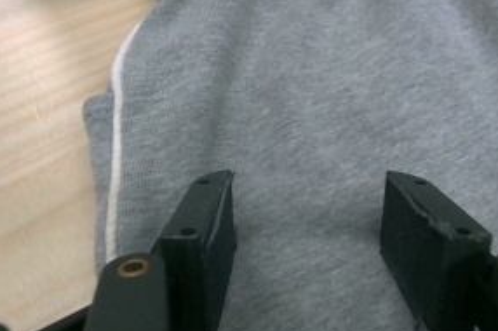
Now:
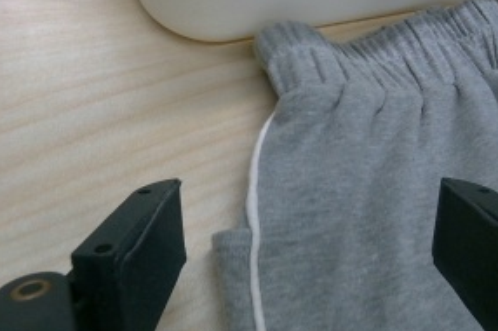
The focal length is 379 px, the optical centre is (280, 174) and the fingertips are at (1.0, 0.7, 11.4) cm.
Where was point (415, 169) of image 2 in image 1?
[320, 31]
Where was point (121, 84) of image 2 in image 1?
out of view
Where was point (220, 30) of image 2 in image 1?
out of view
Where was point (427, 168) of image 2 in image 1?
[336, 28]
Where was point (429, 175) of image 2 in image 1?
[337, 34]
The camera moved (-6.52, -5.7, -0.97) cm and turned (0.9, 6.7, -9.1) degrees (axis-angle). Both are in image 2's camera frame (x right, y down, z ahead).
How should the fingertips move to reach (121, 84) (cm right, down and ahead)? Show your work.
Same point in image 1: out of view, so can't triangulate
Depth by eye ≈ 15.7 cm
Right of the camera = (x - centre x) · depth / focal length = (121 - 280) · 15.7 / 379 = -6.6 cm
Down from the camera = (y - centre y) · depth / focal length = (84 - 174) · 15.7 / 379 = -3.7 cm
Offset = (right, down, depth) - fingertips = (-6.6, -3.7, 15.7) - (1.0, 0.7, 11.4) = (-7.6, -4.4, 4.3) cm
If I closed now, would that point be between the fingertips? no
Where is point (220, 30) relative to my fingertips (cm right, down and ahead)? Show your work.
Same point in image 1: out of view, so can't triangulate
Depth by eye ≈ 16.8 cm
Right of the camera = (x - centre x) · depth / focal length = (220 - 280) · 16.8 / 379 = -2.7 cm
Down from the camera = (y - centre y) · depth / focal length = (30 - 174) · 16.8 / 379 = -6.4 cm
Offset = (right, down, depth) - fingertips = (-2.7, -6.4, 16.8) - (1.0, 0.7, 11.4) = (-3.7, -7.1, 5.4) cm
If I closed now, would that point be between the fingertips? no
